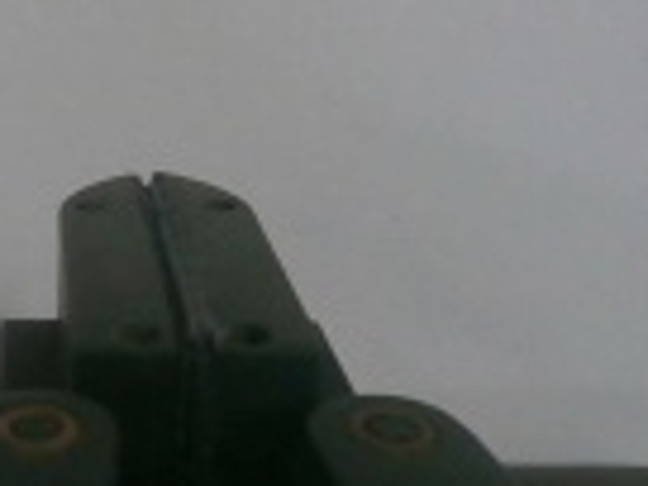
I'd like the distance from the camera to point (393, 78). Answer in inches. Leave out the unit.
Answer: 7.1
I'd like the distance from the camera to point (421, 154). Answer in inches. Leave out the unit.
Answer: 7.1
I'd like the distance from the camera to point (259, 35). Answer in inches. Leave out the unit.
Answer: 7.0
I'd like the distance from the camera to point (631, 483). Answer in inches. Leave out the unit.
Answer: 5.9
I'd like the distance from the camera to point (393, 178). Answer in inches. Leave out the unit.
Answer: 7.0
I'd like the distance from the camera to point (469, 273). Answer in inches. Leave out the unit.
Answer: 7.0
